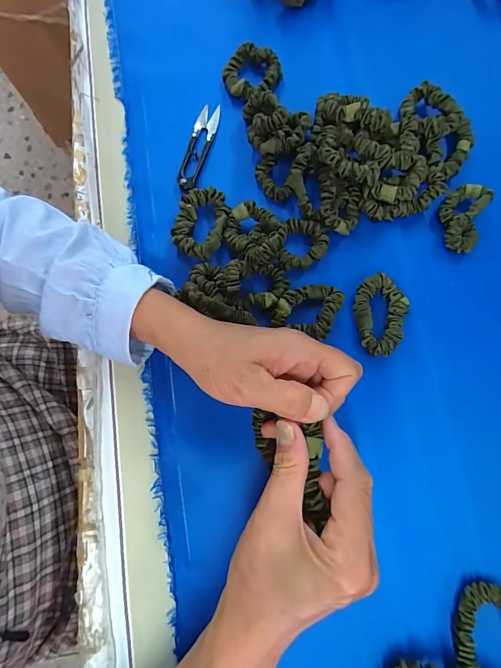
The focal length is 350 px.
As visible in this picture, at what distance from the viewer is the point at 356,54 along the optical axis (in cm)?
39.6

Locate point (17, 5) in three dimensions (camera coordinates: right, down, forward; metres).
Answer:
(-0.480, -0.676, 0.717)

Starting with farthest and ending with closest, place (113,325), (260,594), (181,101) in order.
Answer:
(181,101), (113,325), (260,594)

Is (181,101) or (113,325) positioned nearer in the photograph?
(113,325)

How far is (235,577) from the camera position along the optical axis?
8.01 inches

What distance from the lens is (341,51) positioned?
0.391 metres

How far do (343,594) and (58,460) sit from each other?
298mm

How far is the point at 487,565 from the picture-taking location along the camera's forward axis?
298mm

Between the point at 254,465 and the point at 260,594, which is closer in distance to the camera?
the point at 260,594

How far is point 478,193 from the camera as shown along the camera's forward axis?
32.8 centimetres

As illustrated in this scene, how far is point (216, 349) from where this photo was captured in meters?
0.227

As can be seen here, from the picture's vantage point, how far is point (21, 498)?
12.29 inches

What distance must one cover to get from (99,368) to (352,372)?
0.210 metres

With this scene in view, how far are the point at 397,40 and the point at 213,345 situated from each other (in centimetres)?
43.4

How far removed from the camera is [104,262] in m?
0.270

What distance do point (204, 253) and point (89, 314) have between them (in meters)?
0.113

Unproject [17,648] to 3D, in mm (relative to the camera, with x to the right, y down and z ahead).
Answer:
(-201, 271, 305)

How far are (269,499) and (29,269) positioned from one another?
0.239m

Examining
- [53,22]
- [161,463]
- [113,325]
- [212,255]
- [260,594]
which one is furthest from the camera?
[53,22]

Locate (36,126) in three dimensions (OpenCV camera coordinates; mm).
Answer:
(-712, -688, 1160)

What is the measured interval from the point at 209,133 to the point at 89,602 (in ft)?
1.409

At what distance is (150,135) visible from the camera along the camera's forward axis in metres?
0.358

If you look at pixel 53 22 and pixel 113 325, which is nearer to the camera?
pixel 113 325
